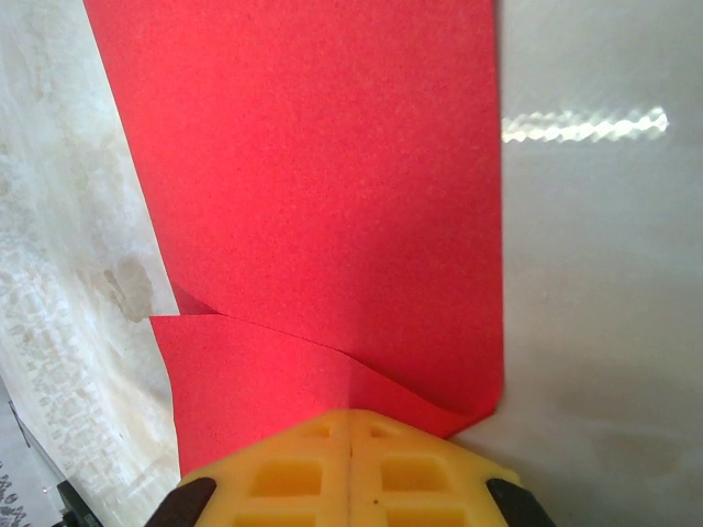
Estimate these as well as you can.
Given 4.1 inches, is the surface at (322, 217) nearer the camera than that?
Yes.
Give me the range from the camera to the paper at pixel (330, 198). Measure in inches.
I'd estimate 3.0 inches.
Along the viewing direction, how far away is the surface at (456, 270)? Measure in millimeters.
It's 64 millimeters away.
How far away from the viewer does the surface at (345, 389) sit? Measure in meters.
0.088 meters.
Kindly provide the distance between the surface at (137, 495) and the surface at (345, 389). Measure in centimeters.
My estimate is 23.2 centimeters.
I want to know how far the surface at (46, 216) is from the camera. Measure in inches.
Somewhere near 7.4 inches.
